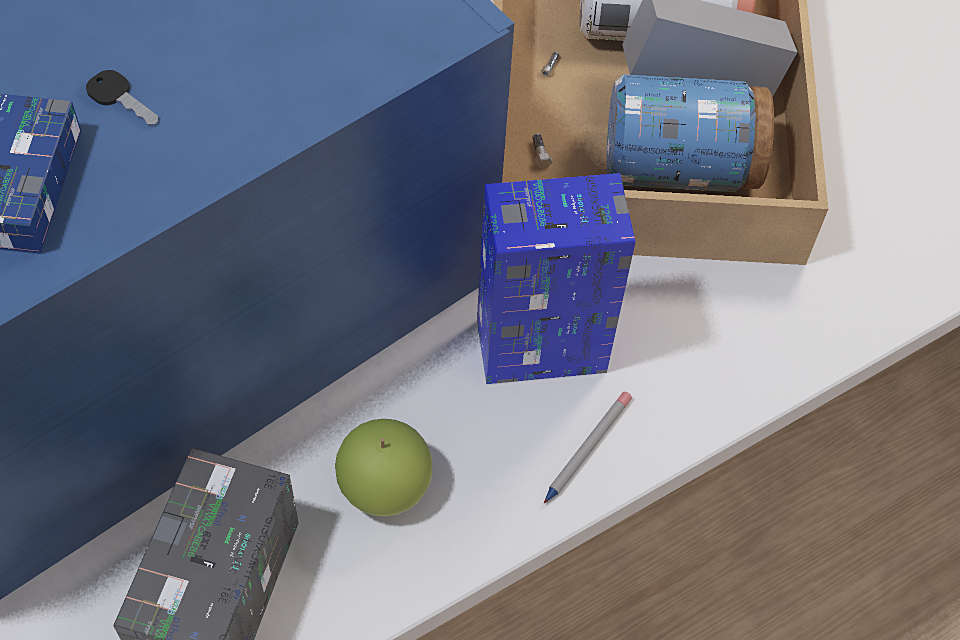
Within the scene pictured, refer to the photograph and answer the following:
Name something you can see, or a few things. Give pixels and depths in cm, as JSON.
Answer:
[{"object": "key", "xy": [118, 93], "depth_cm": 84.7}, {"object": "jar", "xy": [689, 133], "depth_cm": 110.3}]

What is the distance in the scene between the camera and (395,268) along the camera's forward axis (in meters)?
1.007

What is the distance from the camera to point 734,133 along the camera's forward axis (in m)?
1.103

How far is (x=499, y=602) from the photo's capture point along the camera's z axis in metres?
1.739

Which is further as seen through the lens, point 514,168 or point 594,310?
point 514,168

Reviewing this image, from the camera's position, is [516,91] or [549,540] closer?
[549,540]

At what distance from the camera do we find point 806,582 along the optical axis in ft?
5.797

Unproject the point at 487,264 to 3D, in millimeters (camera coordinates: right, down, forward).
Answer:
(5, -38, 986)

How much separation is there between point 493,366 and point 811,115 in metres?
0.326

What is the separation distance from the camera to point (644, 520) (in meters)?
1.804

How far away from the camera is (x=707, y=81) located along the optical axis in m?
1.128

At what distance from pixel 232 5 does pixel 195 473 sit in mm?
302

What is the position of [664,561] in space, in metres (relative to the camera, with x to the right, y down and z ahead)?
(0.229, 0.300, 1.775)

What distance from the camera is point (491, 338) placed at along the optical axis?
3.333 feet

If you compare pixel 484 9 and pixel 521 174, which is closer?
pixel 484 9

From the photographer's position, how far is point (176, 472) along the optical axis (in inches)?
39.67

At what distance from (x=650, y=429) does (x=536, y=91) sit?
1.088 feet

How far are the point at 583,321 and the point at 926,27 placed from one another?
0.499 m
